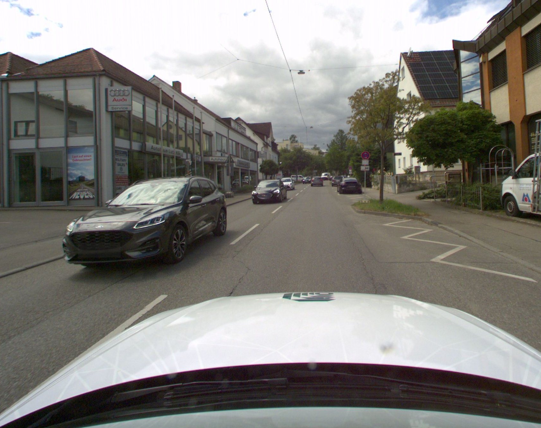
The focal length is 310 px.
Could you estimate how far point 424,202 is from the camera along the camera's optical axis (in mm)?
14156

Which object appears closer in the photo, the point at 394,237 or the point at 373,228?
the point at 394,237

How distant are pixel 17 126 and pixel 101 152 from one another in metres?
4.73

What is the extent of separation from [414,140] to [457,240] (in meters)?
7.60

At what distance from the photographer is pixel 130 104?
1558 centimetres

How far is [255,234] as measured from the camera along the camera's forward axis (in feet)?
26.8

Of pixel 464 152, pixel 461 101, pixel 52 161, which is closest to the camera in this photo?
pixel 464 152

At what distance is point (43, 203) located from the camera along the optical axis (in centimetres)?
1657

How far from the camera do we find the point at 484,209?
990cm

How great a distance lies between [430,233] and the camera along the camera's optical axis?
7.52 meters

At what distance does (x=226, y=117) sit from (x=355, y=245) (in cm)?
3615

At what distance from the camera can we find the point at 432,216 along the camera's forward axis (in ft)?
32.0

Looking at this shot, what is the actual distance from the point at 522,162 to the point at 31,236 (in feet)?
45.6

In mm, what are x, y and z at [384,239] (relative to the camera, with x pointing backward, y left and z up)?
(-6986, -2638, -562)

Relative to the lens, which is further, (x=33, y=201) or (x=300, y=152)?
(x=300, y=152)

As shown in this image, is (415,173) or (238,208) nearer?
(238,208)

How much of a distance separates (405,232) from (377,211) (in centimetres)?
390

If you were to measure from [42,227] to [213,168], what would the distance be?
21.4 metres

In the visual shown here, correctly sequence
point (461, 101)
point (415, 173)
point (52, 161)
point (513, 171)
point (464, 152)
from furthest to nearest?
point (52, 161) > point (415, 173) > point (461, 101) > point (464, 152) > point (513, 171)

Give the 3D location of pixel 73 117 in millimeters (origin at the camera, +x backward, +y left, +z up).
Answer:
(-27654, 16631, 8293)

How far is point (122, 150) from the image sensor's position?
1708 cm

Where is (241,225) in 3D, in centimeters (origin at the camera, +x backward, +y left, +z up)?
(-1006, 85, -31)

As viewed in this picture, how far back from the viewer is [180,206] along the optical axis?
20.6 ft
